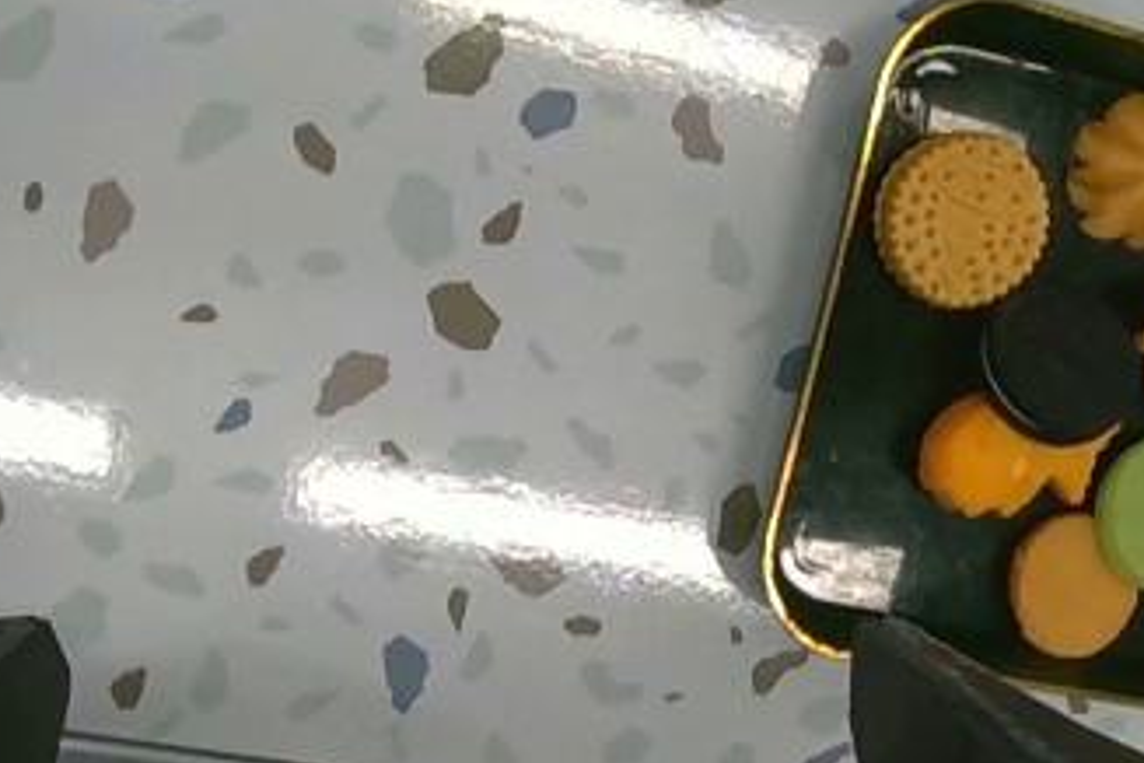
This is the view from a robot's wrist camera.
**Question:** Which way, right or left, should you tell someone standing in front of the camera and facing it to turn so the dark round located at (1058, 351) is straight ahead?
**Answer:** Left.

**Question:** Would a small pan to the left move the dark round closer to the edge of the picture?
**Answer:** Yes.

